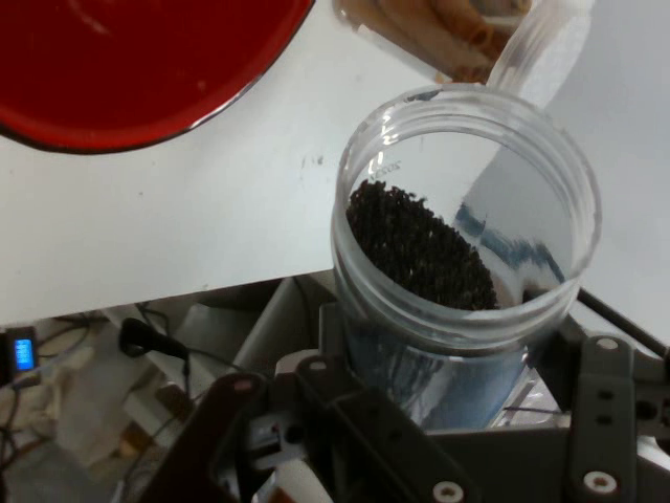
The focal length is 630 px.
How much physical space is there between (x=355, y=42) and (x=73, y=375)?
1.053 metres

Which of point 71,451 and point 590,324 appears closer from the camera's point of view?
point 590,324

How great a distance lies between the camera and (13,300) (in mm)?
291

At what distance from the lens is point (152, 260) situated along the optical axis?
0.355 metres

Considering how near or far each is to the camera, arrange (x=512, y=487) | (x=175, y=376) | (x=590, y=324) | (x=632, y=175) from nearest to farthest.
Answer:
(x=512, y=487), (x=175, y=376), (x=632, y=175), (x=590, y=324)

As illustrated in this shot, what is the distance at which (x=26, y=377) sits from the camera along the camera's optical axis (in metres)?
0.705

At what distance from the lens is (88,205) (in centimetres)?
29.2

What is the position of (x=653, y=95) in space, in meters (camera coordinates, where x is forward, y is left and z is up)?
(0.747, -0.371, 0.181)

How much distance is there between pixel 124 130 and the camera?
200 mm

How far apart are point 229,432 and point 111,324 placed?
120.3 centimetres

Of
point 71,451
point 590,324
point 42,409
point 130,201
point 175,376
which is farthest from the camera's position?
point 71,451

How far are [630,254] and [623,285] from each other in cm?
4.6

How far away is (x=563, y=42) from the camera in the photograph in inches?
11.68

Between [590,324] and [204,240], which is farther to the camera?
[590,324]

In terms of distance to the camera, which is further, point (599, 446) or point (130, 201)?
point (130, 201)

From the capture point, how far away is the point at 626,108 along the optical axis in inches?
30.34

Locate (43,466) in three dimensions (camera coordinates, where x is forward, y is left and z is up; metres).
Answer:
(1.293, 0.591, -0.438)

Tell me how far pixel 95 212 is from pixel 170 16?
11.0 cm

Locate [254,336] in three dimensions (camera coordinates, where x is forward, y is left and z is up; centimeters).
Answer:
(139.8, 17.9, -19.1)

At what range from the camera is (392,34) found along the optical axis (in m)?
0.324

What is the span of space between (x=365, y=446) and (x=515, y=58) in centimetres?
23.4

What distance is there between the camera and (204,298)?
1565mm

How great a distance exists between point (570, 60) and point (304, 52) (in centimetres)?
13.9
